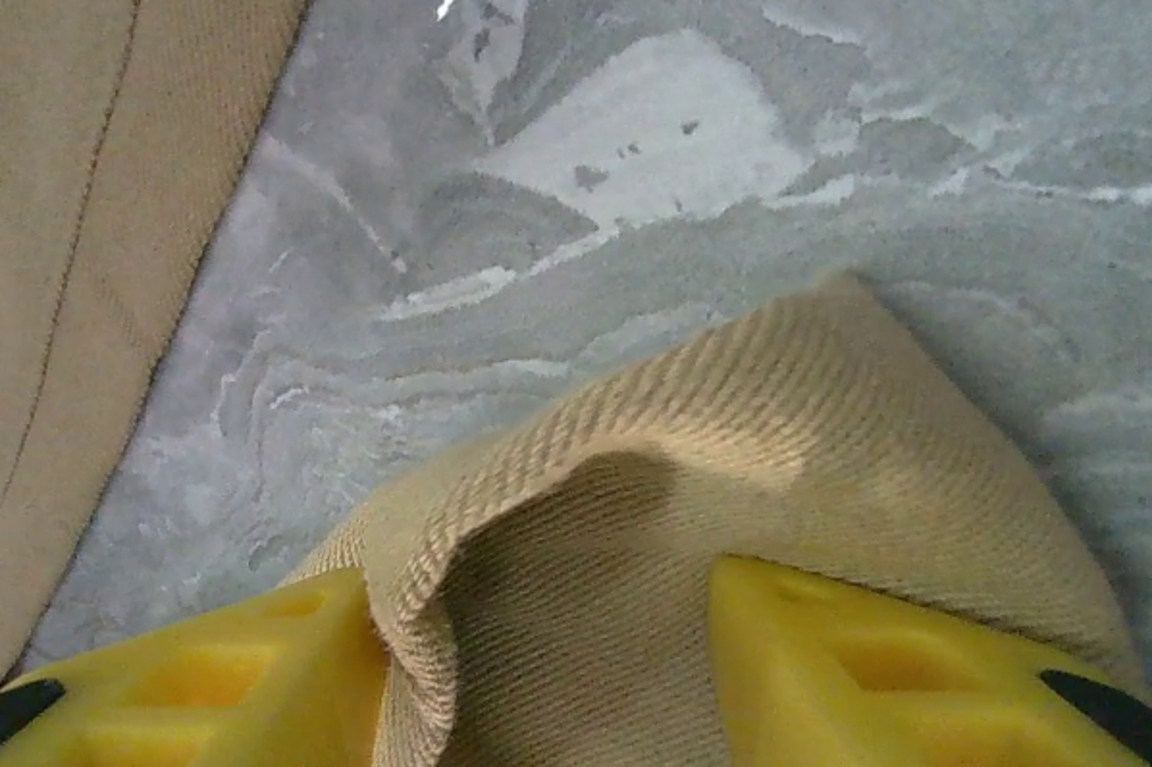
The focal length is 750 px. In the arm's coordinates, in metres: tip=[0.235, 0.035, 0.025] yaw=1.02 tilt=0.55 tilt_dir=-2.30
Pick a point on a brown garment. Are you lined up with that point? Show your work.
Brown garment: pixel (534, 563)
Spot straight below the gripper: (552, 592)
Error right in the image ≈ -0.003 m
Error up in the image ≈ 0.004 m
Image right, in the arm's axes = (cos(yaw), sin(yaw)) = (cos(1.02), sin(1.02)) = (0.523, 0.852)
Image up, in the arm's axes = (-sin(yaw), cos(yaw)) = (-0.852, 0.523)
Move = error right × image right + error up × image up = -0.003 × (0.523, 0.852) + 0.004 × (-0.852, 0.523) = (-0.005, 0.000) m
New position = tip + move = (0.235, 0.035) + (-0.005, 0.000) = (0.230, 0.035) m
Distance to move = √((-0.005)² + 0.000²) = 0.005 m
Lined up (within 0.02 m)? 0.005 < 0.02, so yes
